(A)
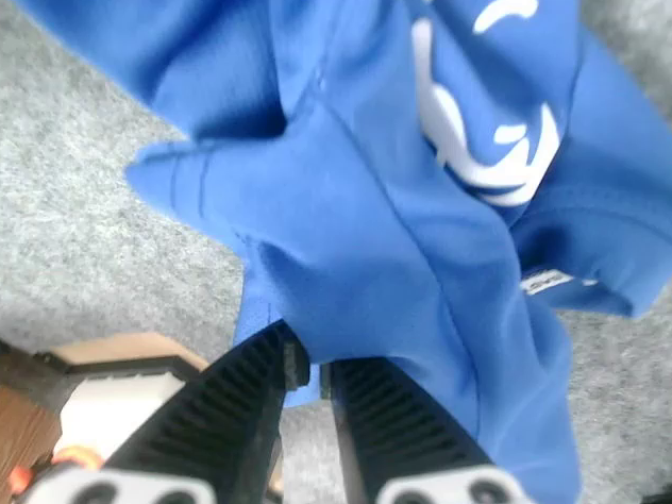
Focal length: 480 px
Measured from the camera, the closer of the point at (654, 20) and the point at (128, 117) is the point at (654, 20).
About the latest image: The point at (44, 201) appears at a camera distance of 17 cm.
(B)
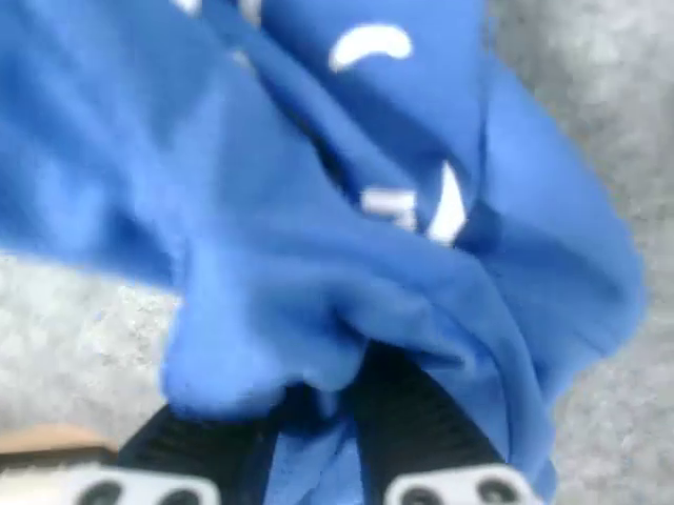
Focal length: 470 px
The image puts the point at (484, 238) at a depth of 10 cm.
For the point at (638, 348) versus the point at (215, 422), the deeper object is the point at (638, 348).
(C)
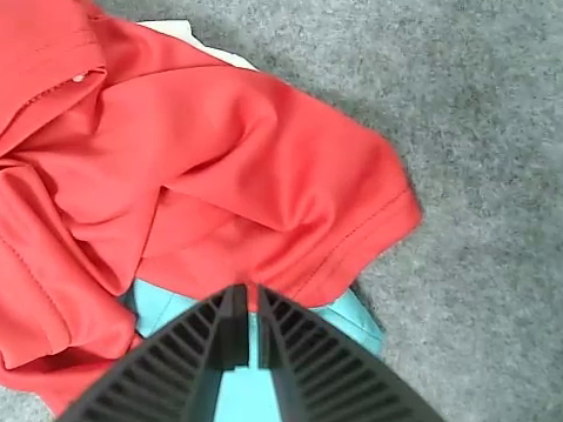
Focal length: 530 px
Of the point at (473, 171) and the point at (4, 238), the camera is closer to the point at (4, 238).
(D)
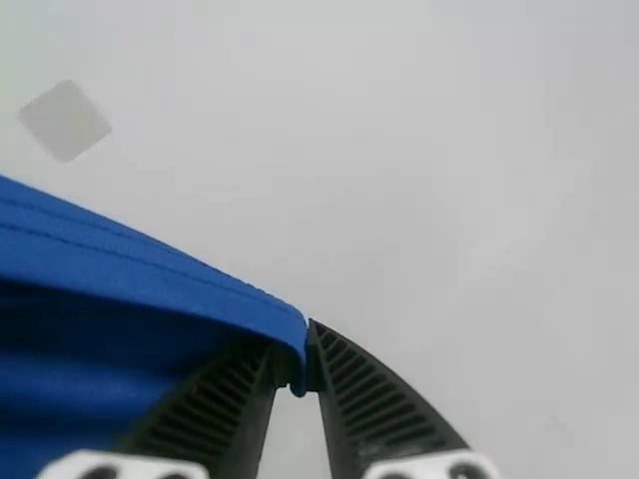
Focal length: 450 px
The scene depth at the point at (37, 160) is 44 cm.
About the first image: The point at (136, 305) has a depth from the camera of 20 cm.
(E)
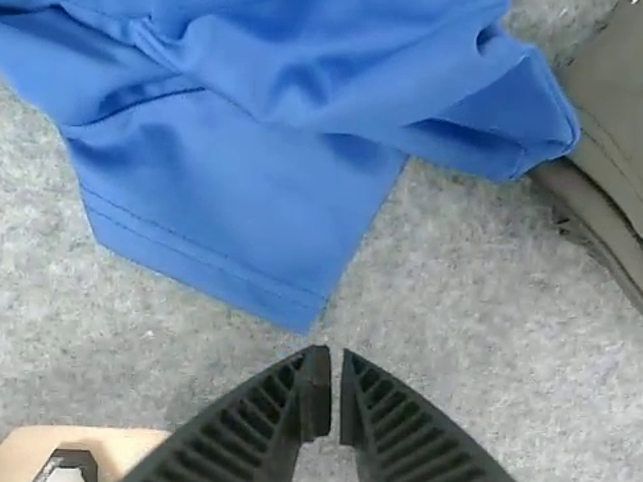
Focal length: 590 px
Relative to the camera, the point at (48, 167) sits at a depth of 23 cm.
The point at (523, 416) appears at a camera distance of 26 cm.
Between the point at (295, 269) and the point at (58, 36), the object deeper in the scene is the point at (295, 269).
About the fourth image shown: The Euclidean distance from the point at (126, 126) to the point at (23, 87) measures 10 cm.
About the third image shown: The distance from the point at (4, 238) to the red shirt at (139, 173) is 6 cm.
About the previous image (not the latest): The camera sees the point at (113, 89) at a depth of 43 cm.
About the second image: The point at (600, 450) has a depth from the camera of 14 cm.
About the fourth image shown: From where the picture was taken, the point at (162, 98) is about 43 cm away.
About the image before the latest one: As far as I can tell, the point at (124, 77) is 43 cm from the camera.
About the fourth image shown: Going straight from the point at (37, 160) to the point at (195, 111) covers 16 cm.
